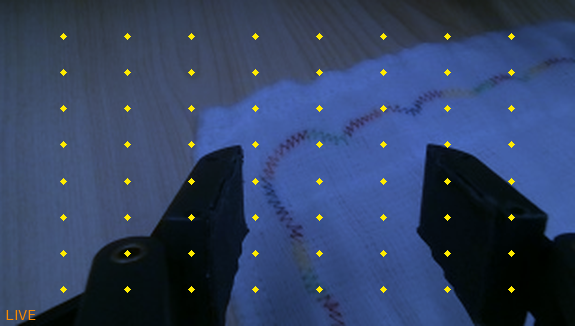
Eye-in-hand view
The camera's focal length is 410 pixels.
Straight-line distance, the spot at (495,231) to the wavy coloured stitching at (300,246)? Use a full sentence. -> Between the spot at (495,231) and the wavy coloured stitching at (300,246), the distance is 0.079 m.
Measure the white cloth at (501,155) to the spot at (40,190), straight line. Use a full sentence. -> The estimated distance from the spot at (40,190) to the white cloth at (501,155) is 0.176 m.
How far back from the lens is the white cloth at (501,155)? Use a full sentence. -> In this image, the depth of the white cloth at (501,155) is roughly 0.163 m.
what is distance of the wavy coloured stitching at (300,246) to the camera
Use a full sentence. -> Along the camera's viewing axis, the wavy coloured stitching at (300,246) is 0.140 m out.
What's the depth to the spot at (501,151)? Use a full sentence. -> The estimated depth of the spot at (501,151) from the camera is 0.164 m.
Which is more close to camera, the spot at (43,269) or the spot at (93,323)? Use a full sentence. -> Comparing how far the spot at (43,269) and the spot at (93,323) are from the camera, the nearer is the spot at (93,323).
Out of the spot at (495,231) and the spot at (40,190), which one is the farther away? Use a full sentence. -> When the spot at (495,231) and the spot at (40,190) are compared by camera distance, the farther is the spot at (40,190).
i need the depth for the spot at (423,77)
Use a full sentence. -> From the viewpoint of this photo, the spot at (423,77) is 0.181 m away.
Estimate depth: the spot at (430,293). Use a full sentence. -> Relative to the camera, the spot at (430,293) sits at a depth of 0.135 m.
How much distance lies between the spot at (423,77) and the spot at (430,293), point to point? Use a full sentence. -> The direct distance between the spot at (423,77) and the spot at (430,293) works out to 0.095 m.
